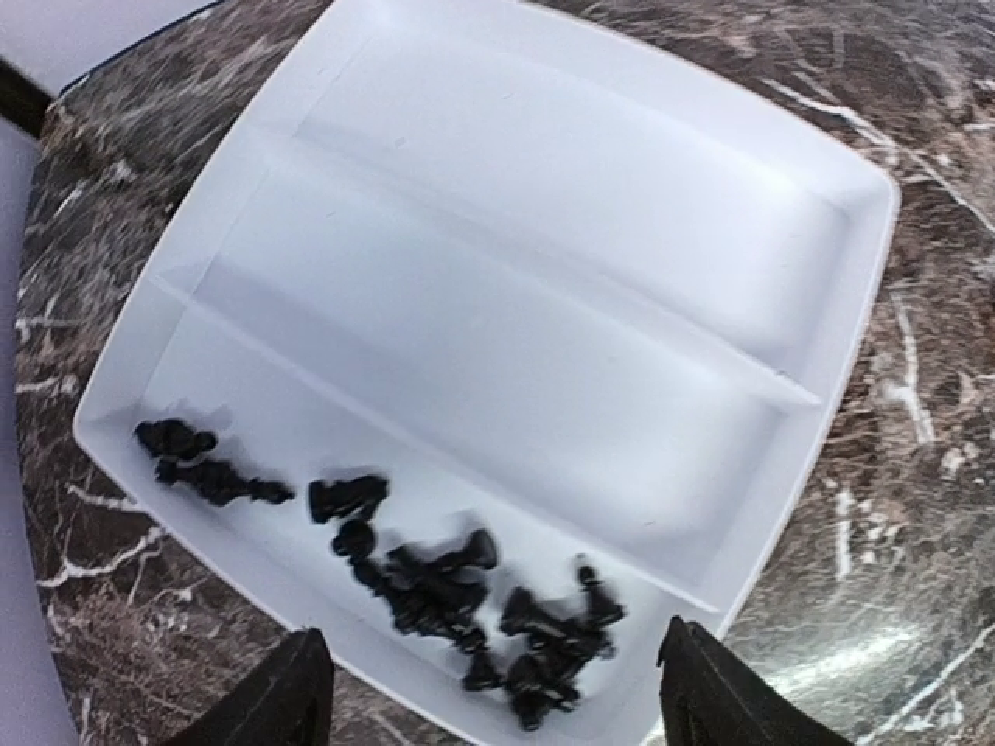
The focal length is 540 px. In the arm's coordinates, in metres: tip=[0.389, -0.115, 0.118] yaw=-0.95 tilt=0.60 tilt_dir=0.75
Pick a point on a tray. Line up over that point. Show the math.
Tray: at (499, 257)
Spot straight below the gripper: (519, 564)
Error right in the image ≈ -0.004 m
Error up in the image ≈ 0.121 m
Image right, in the arm's axes = (cos(yaw), sin(yaw)) = (cos(-0.95), sin(-0.95)) = (0.582, -0.813)
Image up, in the arm's axes = (-sin(yaw), cos(yaw)) = (0.813, 0.582)
Move = error right · image right + error up · image up = -0.004 · (0.582, -0.813) + 0.121 · (0.813, 0.582) = (0.096, 0.074) m
Target = tip + move = (0.389, -0.115) + (0.096, 0.074) = (0.485, -0.041) m
Distance to move = √(0.096² + 0.074²) = 0.121 m
Lined up already (within 0.02 m)? 0.121 ≥ 0.02, so no
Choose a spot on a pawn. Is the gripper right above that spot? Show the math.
Pawn: at (607, 610)
Spot straight below the gripper: (519, 564)
Error right in the image ≈ 0.032 m
Error up in the image ≈ -0.018 m
Image right, in the arm's axes = (cos(yaw), sin(yaw)) = (cos(-0.95), sin(-0.95)) = (0.582, -0.813)
Image up, in the arm's axes = (-sin(yaw), cos(yaw)) = (0.813, 0.582)
Move = error right · image right + error up · image up = 0.032 · (0.582, -0.813) + (-0.018) · (0.813, 0.582) = (0.004, -0.036) m
Target = tip + move = (0.389, -0.115) + (0.004, -0.036) = (0.393, -0.151) m
Distance to move = √(0.004² + (-0.036)²) = 0.036 m
Lined up (within 0.02 m)? 0.036 ≥ 0.02, so no
